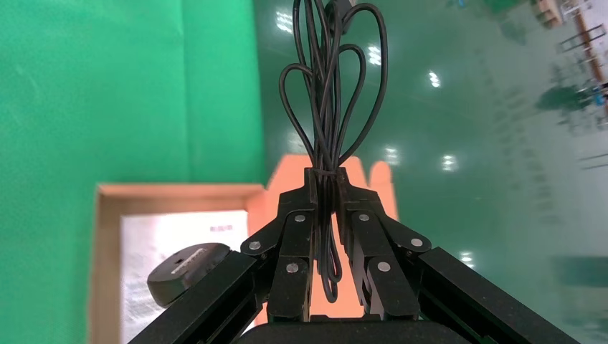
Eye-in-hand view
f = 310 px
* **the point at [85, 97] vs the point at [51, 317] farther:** point at [85, 97]
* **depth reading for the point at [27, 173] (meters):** 0.312
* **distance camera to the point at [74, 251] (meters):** 0.319
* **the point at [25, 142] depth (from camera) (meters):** 0.317
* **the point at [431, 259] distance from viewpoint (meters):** 0.092
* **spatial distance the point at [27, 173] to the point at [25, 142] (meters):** 0.033
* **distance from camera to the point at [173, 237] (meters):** 0.366
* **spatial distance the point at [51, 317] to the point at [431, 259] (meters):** 0.367
